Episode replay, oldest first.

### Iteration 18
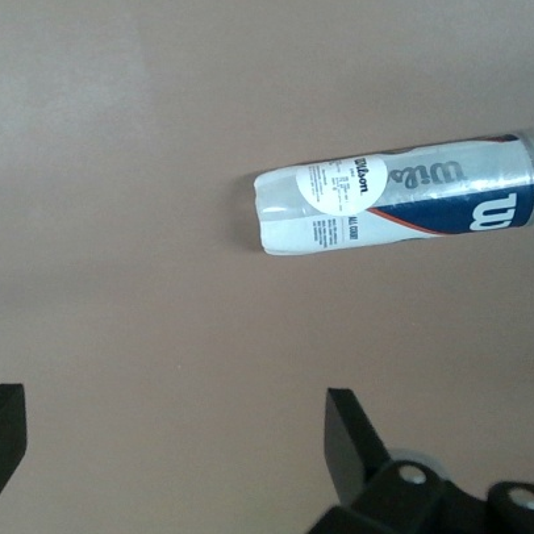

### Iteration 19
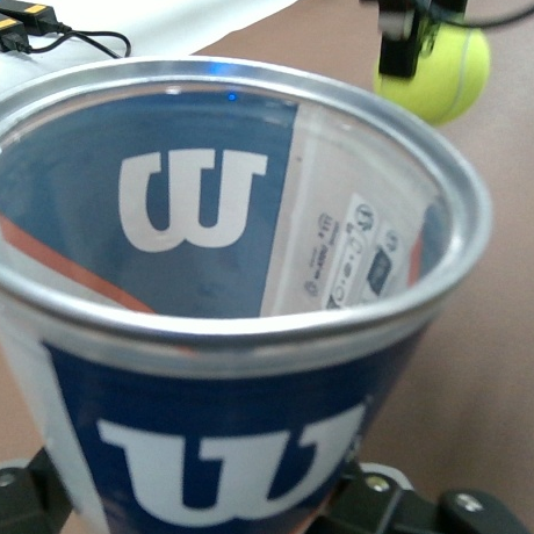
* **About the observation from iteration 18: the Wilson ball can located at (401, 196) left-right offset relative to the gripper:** right by 15.7 cm
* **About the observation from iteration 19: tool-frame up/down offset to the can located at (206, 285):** up by 6.0 cm
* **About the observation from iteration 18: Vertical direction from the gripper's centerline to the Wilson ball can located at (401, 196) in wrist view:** up
